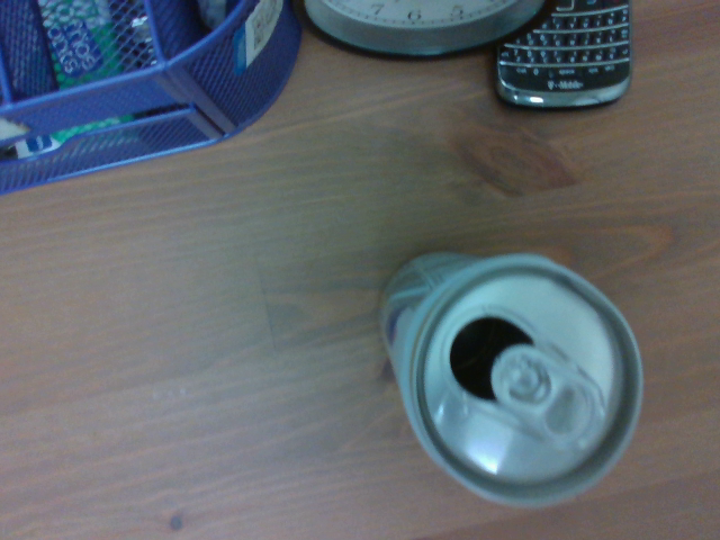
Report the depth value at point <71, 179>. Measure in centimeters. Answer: 30.5 centimeters
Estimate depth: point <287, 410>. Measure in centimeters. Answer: 31.1 centimeters
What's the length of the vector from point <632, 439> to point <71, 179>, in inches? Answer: 11.0 inches
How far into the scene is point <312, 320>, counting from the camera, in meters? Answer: 0.310 meters
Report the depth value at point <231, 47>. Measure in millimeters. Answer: 217 millimeters
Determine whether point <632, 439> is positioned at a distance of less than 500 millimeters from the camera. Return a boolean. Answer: true
